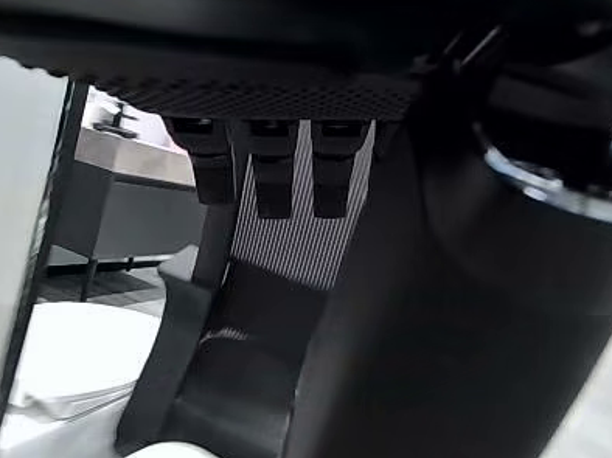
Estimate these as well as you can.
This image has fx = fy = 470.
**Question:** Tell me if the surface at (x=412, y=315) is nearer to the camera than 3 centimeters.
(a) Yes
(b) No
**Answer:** b

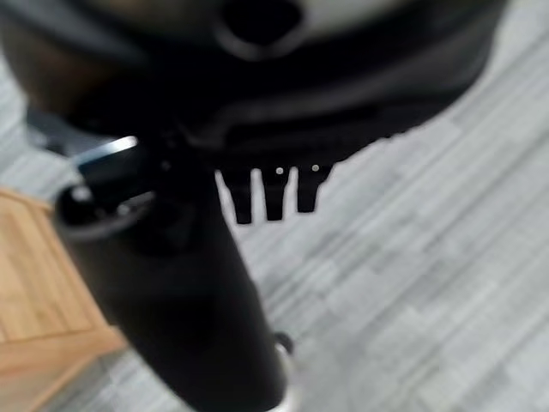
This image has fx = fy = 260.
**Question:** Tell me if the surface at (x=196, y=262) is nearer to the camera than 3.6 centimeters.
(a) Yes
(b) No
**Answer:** b

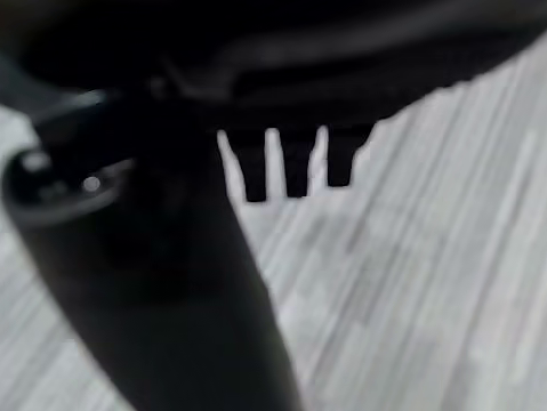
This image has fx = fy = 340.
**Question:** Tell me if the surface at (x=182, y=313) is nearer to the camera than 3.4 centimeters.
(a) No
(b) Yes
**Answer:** a

